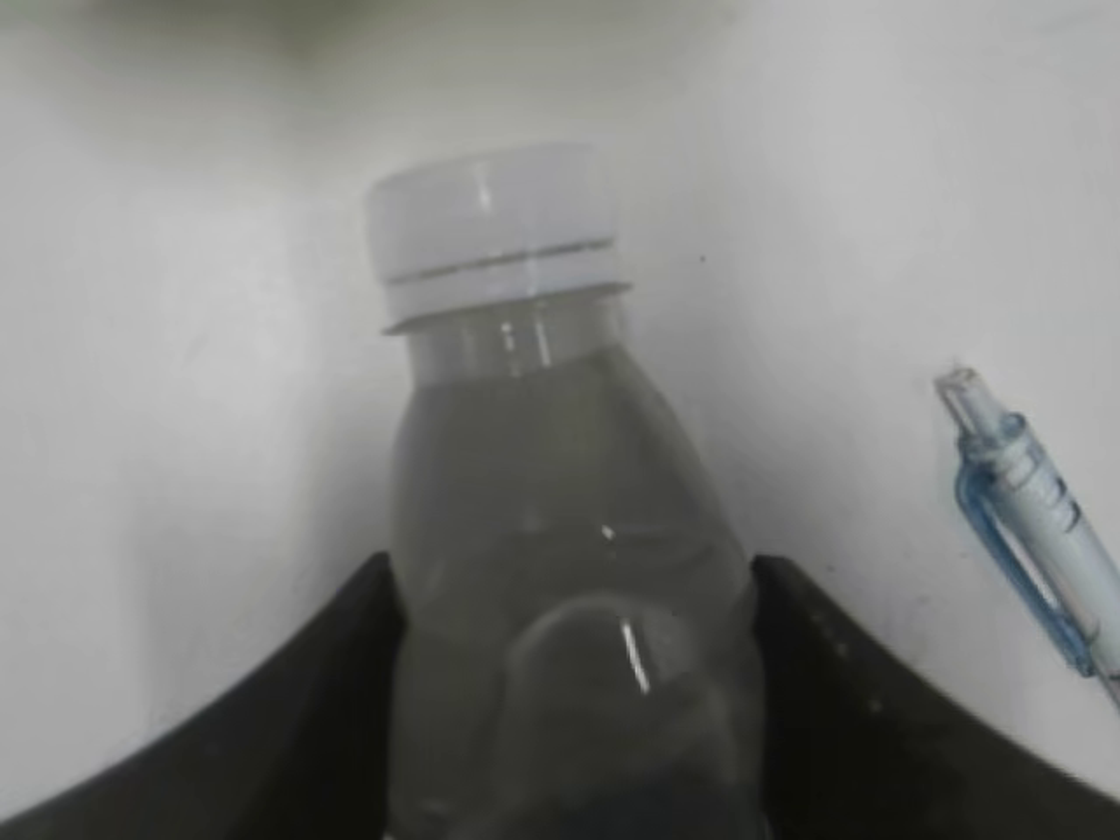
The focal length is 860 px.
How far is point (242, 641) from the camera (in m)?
0.138
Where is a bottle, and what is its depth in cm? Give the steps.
Position in the image: (550, 485)
Edges: (395, 496), (708, 485)
Size in the image = √((708 − 395)² + (496 − 485)²) = 313 px
Real size ≈ 5.1 cm
Depth = focal length × real size / size in the image = 860 × 5.1 / 313 = 14.0 cm
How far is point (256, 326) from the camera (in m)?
0.134
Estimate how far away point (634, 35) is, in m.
0.135
